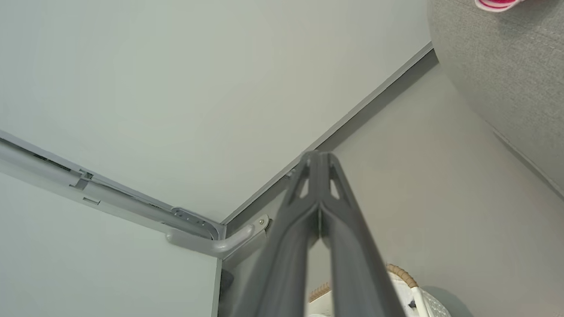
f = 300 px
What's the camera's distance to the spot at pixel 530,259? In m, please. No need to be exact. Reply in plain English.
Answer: About 0.39 m from the camera.
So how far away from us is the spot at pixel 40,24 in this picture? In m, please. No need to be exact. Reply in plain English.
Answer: The camera is 0.58 m from the spot at pixel 40,24.
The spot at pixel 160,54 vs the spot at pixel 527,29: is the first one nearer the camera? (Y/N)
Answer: N.
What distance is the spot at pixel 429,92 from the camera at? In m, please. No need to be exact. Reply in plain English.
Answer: Around 0.68 m.
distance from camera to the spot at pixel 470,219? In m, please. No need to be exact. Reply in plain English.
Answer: 0.48 m.
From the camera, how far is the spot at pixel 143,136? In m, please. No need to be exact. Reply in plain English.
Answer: Looks like 0.77 m.
